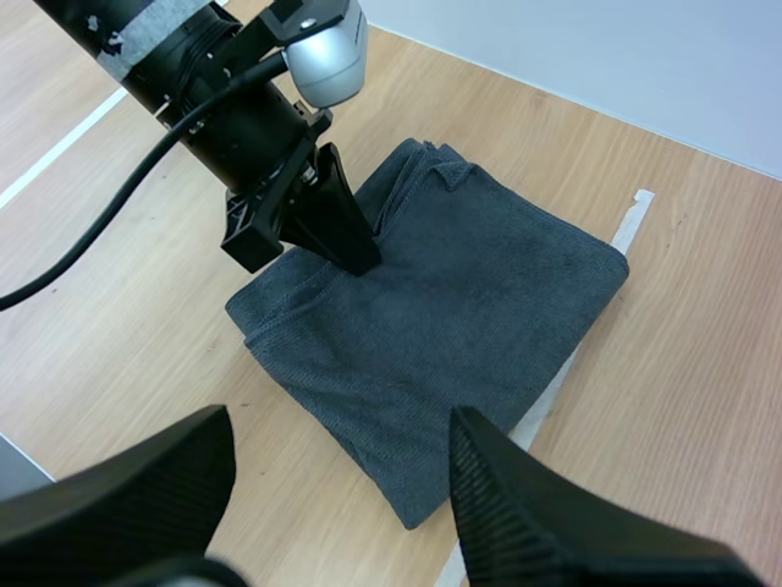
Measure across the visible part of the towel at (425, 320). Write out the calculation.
True size ≈ 20.4 cm
Edges: (317, 418), (545, 212)
Apparent size = √((545 − 317)² + (418 − 212)²) = 307 px
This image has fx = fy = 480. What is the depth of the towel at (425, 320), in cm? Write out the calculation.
Depth = focal length × true size ÷ apparent size = 480 × 20.4 ÷ 307 = 31.9 cm
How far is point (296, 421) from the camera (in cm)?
30.0
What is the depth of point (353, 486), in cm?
28.2
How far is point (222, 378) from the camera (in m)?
0.315
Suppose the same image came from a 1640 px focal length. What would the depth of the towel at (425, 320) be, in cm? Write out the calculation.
Depth = focal length × true size ÷ apparent size = 1640 × 20.4 ÷ 307 = 109.0 cm
